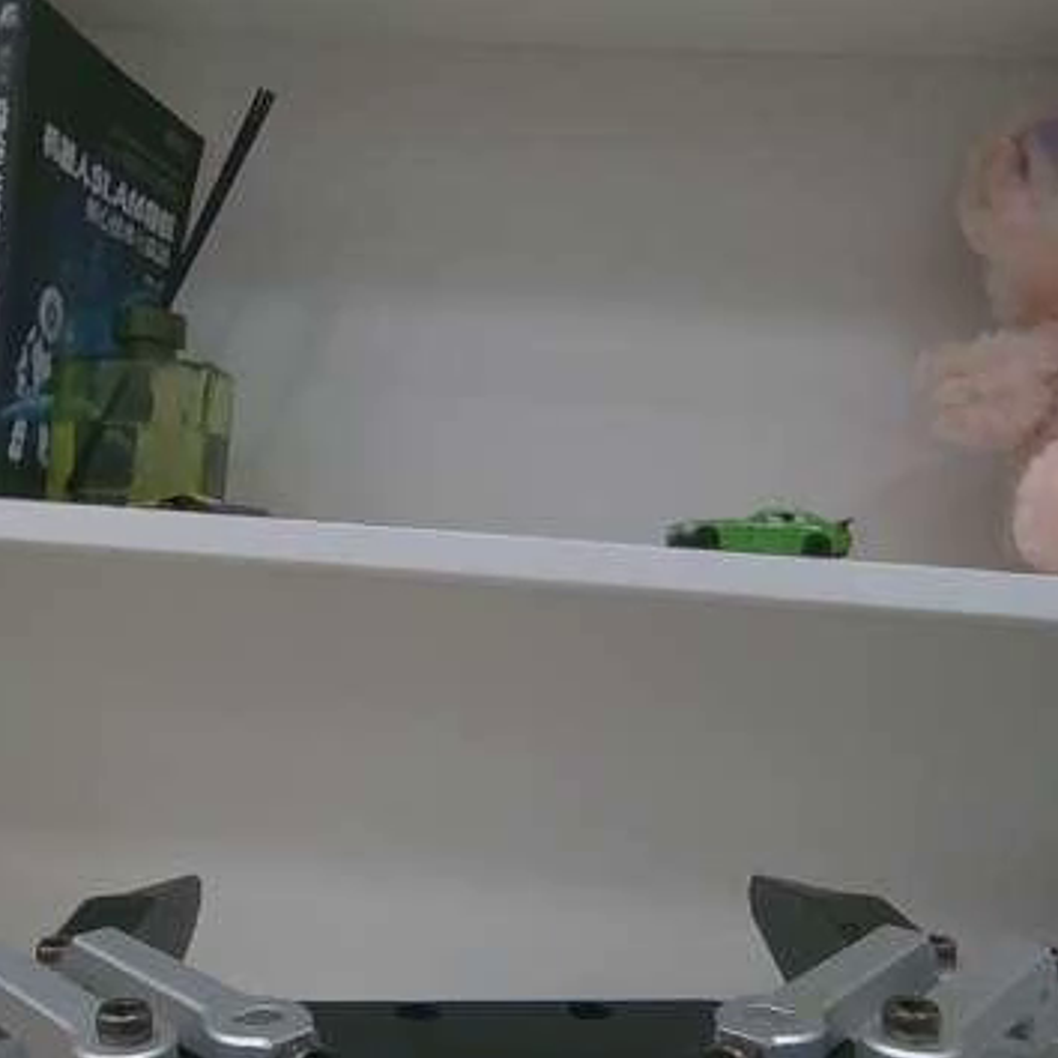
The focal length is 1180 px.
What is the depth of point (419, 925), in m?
0.751
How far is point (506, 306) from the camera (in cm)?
74.0
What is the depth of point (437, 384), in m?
0.746
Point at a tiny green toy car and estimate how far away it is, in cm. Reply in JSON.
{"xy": [775, 530], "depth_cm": 53.1}
